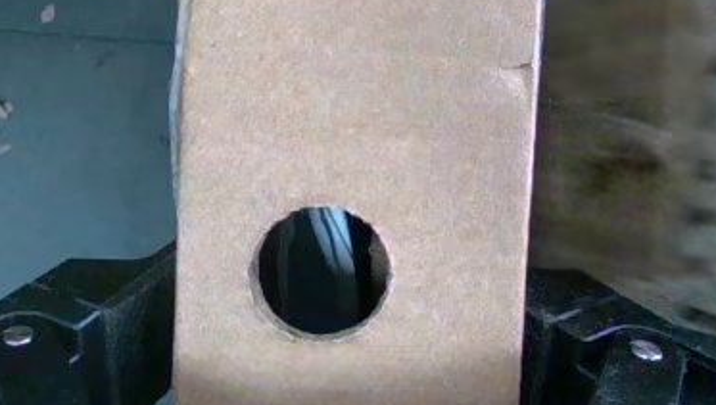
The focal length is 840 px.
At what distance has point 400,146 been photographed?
12.0 cm

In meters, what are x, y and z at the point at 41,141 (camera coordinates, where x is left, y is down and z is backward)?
(0.134, -0.026, -0.341)

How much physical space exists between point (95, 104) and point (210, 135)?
24.4 cm

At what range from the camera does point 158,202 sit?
1.149ft

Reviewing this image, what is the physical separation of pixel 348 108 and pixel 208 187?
2.3 cm

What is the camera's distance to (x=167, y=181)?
350 millimetres

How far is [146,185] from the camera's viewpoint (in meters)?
0.349

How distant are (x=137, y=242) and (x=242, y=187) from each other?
245 millimetres

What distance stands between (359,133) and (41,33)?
25.9cm

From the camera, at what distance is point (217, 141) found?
0.389 feet

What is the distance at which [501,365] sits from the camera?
4.79 inches

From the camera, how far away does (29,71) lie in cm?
33.8

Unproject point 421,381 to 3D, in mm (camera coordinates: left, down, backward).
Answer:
(-9, 25, -121)

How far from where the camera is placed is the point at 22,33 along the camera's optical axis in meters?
0.335

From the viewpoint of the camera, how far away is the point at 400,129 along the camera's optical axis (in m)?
0.120

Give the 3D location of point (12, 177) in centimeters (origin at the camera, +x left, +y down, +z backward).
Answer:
(14.7, -1.1, -34.1)
